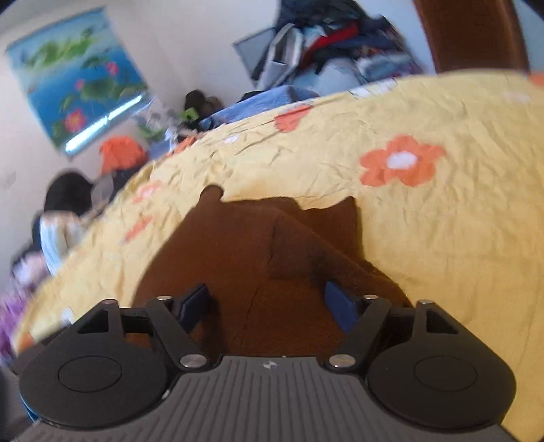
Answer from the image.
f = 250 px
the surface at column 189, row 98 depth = 2571mm
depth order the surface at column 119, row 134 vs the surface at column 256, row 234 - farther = the surface at column 119, row 134
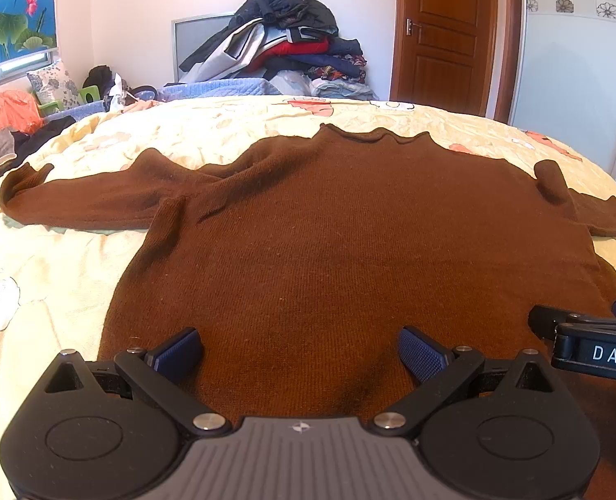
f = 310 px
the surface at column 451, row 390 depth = 68mm
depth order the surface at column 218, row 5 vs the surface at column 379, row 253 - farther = the surface at column 218, row 5
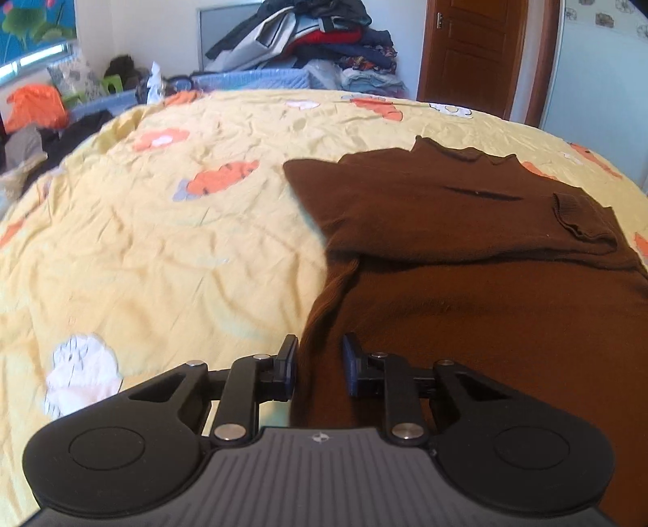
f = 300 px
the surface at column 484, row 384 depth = 78mm
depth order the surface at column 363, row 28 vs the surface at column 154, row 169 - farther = the surface at column 363, row 28
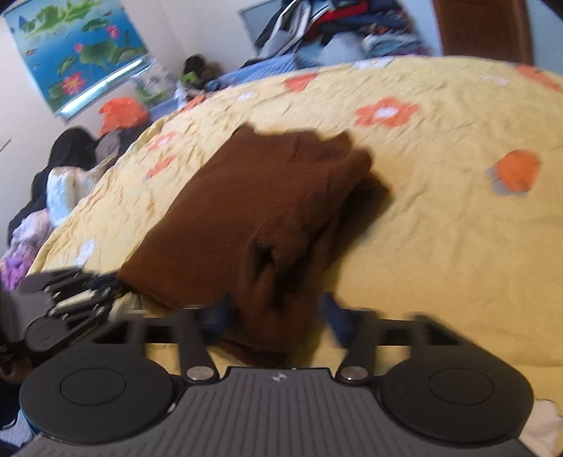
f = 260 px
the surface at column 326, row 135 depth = 327mm
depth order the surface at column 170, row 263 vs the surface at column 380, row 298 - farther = the surface at column 170, row 263
